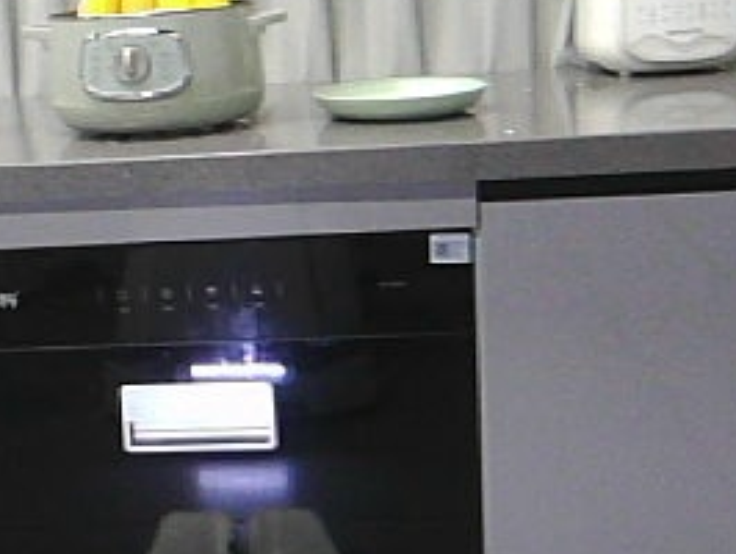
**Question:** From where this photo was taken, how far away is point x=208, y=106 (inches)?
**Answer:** 57.6 in

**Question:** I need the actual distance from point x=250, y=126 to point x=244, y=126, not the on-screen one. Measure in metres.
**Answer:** 0.007 m

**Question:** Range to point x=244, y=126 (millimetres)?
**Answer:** 1528 mm

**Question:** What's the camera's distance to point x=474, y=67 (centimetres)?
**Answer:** 195.7 cm

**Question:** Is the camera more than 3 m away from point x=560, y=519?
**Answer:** Nope

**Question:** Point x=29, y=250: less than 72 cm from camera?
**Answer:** Nope

